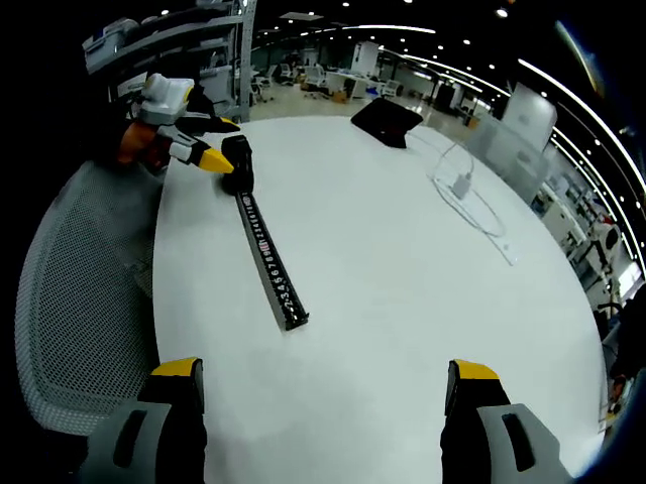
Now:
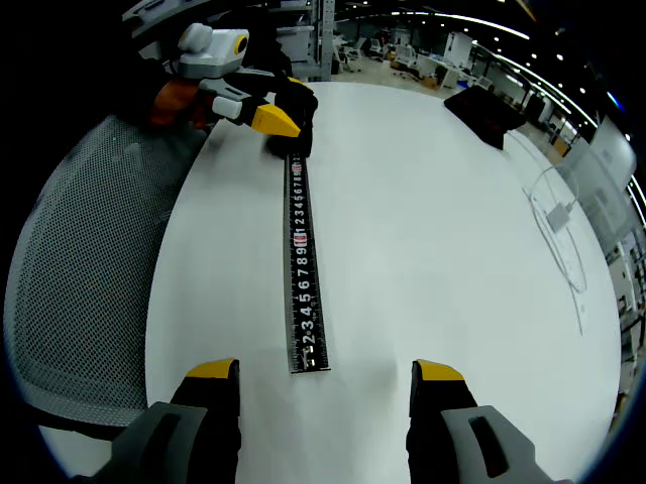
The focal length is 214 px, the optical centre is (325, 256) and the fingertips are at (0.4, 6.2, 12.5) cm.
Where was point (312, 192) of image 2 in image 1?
[263, 214]
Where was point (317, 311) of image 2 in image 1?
[290, 288]
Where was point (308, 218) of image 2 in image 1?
[265, 232]
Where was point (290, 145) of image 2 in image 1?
[238, 183]
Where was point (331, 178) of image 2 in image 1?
[274, 203]
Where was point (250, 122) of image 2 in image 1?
[198, 163]
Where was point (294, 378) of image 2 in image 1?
[287, 336]
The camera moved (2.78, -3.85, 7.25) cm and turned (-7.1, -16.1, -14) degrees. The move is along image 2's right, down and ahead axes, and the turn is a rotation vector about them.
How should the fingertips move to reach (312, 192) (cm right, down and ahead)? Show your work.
In image 1: (263, 214)
Lens distortion: too large to triangulate
Depth ≈ 21.1 cm
Right of the camera ≈ -1.3 cm
Down from the camera ≈ -6.6 cm
Offset = (right, down, depth) − fingertips = (-1.3, -6.6, 21.1) − (0.4, 6.2, 12.5) = (-1.7, -12.8, 8.6) cm
Between the fingers? no
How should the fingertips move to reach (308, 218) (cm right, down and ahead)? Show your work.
In image 1: (265, 232)
Lens distortion: small
Corrected for the turn = (265, 232) rotated by (7.1, 16.1, 14) degrees = (336, 199)
Parallax in x = 336 − 308 = 28 px
Pixels from centre = 336 − 325 = 11 px
Depth = (focal length × move right − pixels from centre × move ahead) / parallax = (214 × 2.78 − 11 × 7.25) / 28 = (594.92 − 79.75) / 28 = 515.17 / 28 = 18.4 cm
Right of the camera = (x − centre x) × depth / focal length = (308 − 325) × 18.4 / 214 = -1.5 cm
Down from the camera = (y − centre y) × depth / focal length = (218 − 256) × 18.4 / 214 = -3.3 cm
Offset = (right, down, depth) − fingertips = (-1.5, -3.3, 18.4) − (0.4, 6.2, 12.5) = (-1.9, -9.5, 5.9) cm
Between the fingers? no
